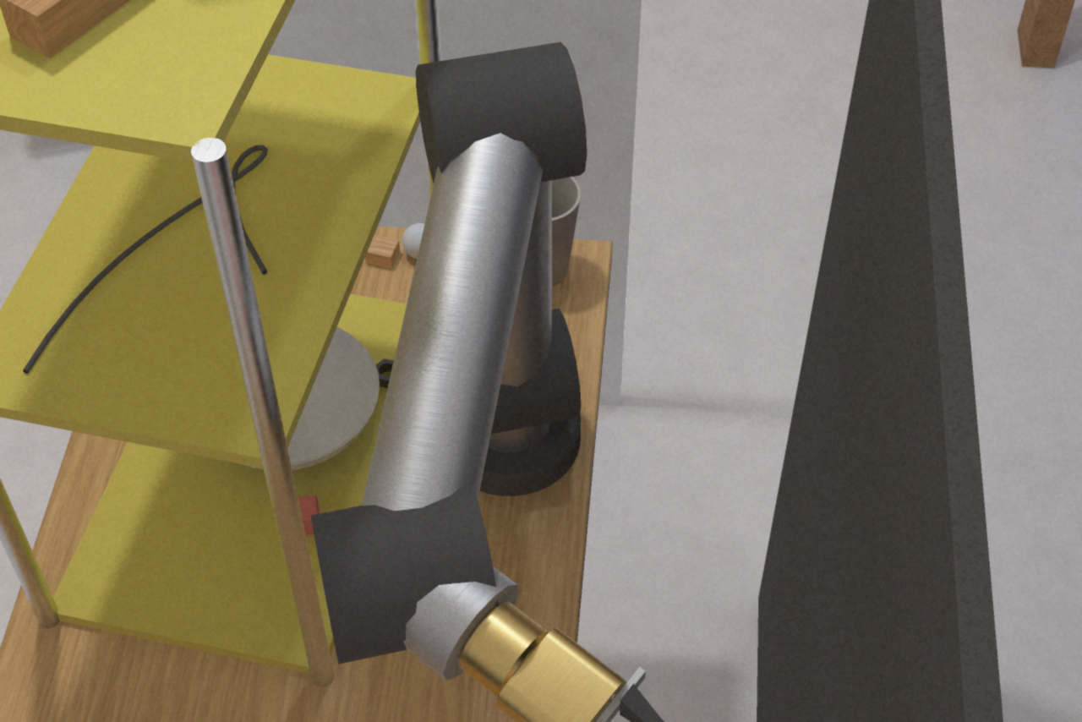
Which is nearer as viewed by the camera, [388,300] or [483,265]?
[483,265]

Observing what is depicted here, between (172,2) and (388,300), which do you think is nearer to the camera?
(172,2)

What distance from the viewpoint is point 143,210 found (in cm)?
139.3

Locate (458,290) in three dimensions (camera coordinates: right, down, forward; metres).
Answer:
(-0.060, -0.051, 1.221)

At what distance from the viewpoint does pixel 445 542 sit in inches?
44.80

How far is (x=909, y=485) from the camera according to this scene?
3.692 ft

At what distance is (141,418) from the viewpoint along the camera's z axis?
1257 mm

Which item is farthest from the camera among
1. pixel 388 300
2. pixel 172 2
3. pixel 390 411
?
pixel 388 300

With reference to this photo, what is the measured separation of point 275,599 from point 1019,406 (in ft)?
4.73

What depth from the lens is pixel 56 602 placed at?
4.988 feet

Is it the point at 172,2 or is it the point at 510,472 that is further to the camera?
the point at 510,472

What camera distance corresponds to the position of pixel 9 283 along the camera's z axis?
2.74 meters

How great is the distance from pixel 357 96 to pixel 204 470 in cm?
39.5

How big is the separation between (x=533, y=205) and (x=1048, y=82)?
2.01 metres

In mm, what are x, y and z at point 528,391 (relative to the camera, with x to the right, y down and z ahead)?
(-11, 27, 1520)

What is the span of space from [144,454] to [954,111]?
1841mm

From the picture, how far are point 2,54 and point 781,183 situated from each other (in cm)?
198.3

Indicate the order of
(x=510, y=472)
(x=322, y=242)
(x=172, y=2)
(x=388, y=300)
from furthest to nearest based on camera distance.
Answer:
(x=388, y=300), (x=510, y=472), (x=322, y=242), (x=172, y=2)

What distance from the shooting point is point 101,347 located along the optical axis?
1.30 m

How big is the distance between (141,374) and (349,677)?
36.2cm

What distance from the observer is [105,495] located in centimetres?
159.3

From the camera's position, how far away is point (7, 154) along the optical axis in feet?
9.62

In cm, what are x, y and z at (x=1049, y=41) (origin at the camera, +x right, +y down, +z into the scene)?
(90.6, -56.9, 300.9)
